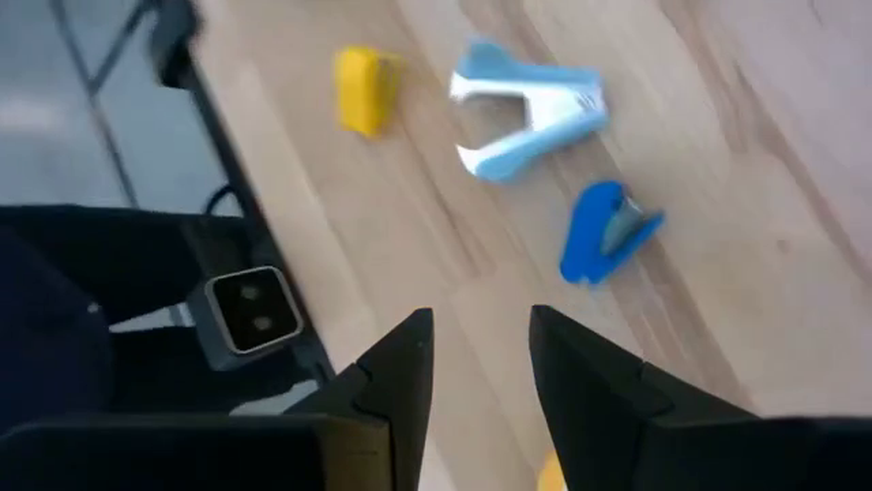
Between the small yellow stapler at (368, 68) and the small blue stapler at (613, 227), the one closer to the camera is the small blue stapler.
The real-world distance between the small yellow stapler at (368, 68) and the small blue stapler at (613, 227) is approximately 12 centimetres.
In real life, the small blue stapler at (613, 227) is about 4 centimetres long.
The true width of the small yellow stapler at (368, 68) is 3 centimetres.
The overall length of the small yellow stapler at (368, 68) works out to 4 centimetres.
